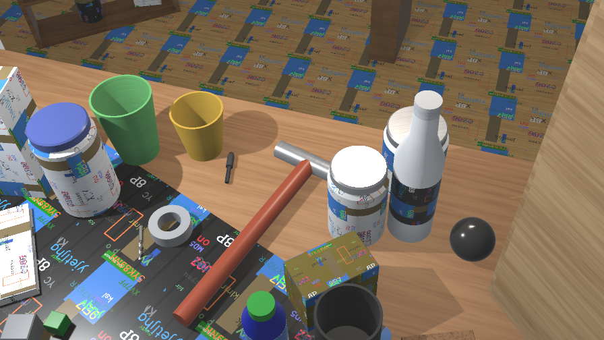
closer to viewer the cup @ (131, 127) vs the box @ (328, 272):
The box.
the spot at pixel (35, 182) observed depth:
34.5 inches.
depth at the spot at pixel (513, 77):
82.3 inches.
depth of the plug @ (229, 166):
36.2 inches.
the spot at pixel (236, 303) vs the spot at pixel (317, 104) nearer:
The spot at pixel (236, 303).
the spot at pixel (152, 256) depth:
32.8 inches.
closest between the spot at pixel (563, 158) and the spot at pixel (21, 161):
The spot at pixel (563, 158).
